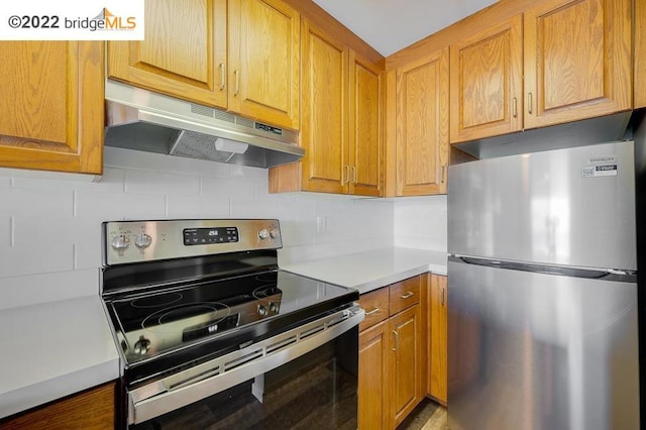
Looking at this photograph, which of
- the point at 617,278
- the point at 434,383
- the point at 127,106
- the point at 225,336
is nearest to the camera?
the point at 225,336

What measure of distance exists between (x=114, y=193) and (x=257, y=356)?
2.85 feet

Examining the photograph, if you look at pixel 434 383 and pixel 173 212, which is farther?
pixel 434 383

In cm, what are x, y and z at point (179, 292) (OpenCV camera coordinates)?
(-58, 31, 109)

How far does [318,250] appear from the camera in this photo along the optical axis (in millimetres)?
1814

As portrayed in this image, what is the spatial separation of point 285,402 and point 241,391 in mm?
188

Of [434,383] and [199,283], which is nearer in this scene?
[199,283]

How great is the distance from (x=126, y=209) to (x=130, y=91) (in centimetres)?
47

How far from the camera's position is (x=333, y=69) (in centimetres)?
156

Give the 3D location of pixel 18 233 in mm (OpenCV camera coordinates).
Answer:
(-1004, 62, 896)

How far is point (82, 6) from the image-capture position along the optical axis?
824 mm

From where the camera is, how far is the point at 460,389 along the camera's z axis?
1.40m

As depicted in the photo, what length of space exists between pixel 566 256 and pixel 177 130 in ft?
5.23

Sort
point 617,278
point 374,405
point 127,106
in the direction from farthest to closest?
point 374,405, point 617,278, point 127,106

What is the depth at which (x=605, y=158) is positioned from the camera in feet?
3.38

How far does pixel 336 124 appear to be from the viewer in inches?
61.7

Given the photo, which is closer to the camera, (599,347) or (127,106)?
(127,106)

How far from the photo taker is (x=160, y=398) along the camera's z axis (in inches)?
23.0

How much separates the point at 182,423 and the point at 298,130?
119 cm

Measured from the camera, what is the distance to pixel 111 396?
587mm

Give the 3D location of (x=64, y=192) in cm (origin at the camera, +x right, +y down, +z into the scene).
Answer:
(-93, -8, 98)

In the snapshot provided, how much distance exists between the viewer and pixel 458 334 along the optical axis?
1.42m

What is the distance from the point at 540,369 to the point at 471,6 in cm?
184
